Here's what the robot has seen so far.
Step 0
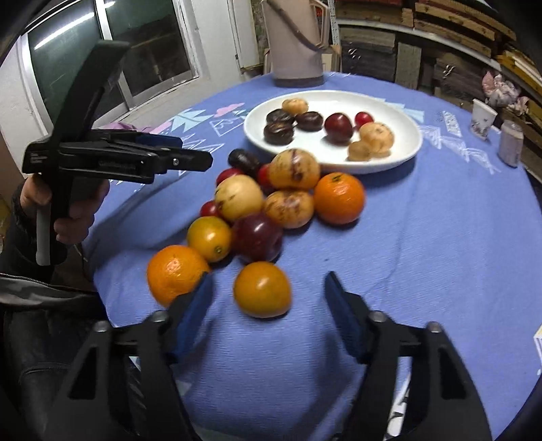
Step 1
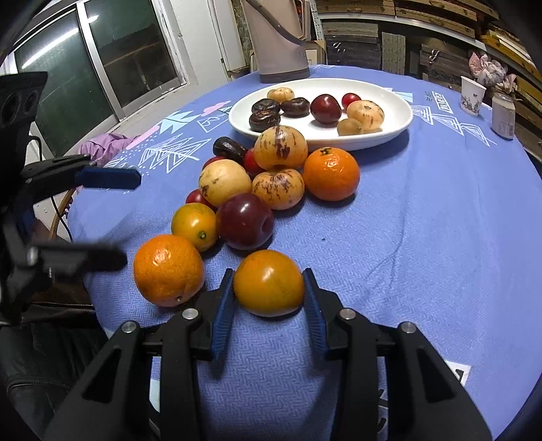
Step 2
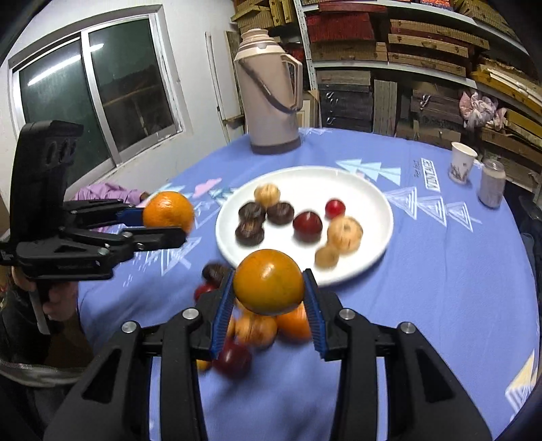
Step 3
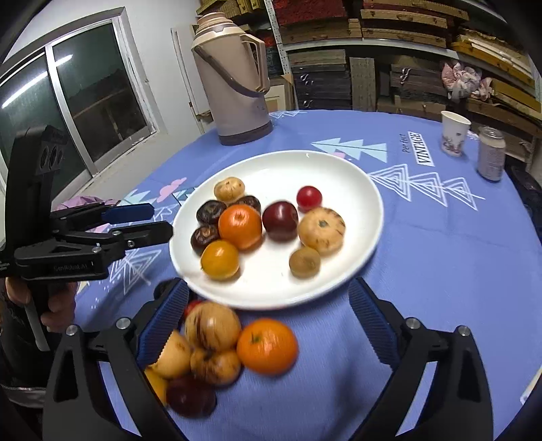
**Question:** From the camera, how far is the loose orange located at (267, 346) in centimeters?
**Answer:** about 12.4 cm

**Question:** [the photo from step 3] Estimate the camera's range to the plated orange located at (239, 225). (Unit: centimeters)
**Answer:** about 21.0 cm

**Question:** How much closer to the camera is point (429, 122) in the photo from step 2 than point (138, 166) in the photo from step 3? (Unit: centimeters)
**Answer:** 26.8 cm

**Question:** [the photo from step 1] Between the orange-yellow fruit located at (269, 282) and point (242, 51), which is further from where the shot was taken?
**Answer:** point (242, 51)

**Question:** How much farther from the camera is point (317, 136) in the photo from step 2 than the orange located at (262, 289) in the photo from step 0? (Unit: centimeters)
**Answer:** 50.7 cm

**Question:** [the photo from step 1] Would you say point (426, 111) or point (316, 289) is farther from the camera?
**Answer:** point (426, 111)

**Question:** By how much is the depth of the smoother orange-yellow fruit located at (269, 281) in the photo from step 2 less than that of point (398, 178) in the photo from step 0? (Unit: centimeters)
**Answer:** 10.9 cm

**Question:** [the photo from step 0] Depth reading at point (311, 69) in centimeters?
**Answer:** about 45.7 cm

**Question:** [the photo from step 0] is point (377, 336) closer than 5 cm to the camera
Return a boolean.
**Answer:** false

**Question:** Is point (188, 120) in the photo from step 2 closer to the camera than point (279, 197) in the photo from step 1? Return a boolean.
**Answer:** false

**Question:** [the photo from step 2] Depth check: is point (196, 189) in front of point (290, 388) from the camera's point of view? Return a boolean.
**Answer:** false

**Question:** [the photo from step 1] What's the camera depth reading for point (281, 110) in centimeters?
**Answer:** about 29.6 cm

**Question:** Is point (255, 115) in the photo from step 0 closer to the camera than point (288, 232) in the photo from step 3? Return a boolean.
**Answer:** false

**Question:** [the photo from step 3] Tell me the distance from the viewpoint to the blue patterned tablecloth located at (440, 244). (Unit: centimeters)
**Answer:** about 17.6 cm

